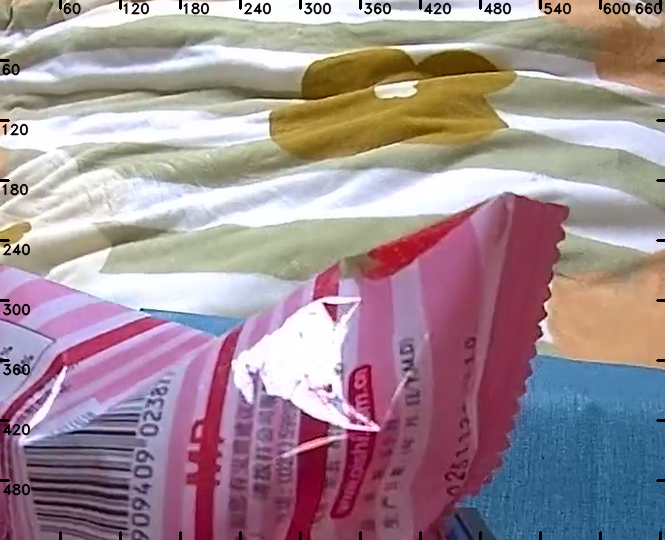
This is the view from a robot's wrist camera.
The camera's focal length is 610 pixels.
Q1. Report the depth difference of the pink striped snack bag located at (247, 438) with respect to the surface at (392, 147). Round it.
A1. Approximately -48 cm

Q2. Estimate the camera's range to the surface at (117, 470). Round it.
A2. Approximately 7 cm

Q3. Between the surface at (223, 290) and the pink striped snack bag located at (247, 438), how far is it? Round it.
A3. Approximately 40 cm

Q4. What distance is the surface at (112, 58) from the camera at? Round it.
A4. Approximately 71 cm

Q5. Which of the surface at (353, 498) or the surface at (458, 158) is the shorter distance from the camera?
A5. The surface at (353, 498)

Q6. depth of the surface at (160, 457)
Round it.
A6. Approximately 7 cm

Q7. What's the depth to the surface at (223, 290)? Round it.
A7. Approximately 47 cm

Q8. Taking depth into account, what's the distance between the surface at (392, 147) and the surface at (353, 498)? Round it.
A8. Approximately 50 cm

